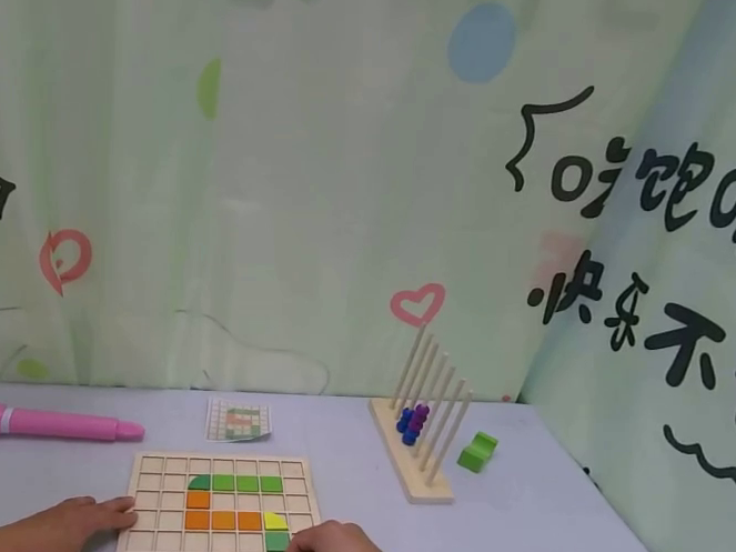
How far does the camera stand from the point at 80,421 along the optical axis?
617 mm

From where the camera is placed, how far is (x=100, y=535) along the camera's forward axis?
0.50 metres

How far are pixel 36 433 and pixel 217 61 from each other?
53.7 cm

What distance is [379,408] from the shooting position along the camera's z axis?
82.8 cm

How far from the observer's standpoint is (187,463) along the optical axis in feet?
2.06

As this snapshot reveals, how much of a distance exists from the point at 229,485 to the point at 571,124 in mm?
650

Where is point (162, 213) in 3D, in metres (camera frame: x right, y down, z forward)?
(-0.262, -0.090, 0.672)

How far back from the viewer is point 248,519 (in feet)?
1.88

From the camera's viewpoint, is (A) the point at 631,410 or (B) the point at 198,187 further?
(A) the point at 631,410

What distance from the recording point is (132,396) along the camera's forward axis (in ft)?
2.39

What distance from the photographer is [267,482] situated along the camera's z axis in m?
0.63

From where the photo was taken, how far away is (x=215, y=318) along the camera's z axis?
29.89 inches

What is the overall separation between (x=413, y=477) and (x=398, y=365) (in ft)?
0.64

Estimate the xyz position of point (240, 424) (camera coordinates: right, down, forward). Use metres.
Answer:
(-0.176, 0.230, 0.722)

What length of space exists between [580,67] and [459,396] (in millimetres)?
453

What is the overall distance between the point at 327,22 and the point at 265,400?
0.55 meters

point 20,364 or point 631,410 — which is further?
point 631,410

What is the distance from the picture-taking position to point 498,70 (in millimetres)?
699

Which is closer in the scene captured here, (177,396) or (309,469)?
(309,469)

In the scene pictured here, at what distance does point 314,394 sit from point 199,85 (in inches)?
19.96

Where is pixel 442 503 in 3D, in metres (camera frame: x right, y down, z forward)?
(0.092, 0.318, 0.685)
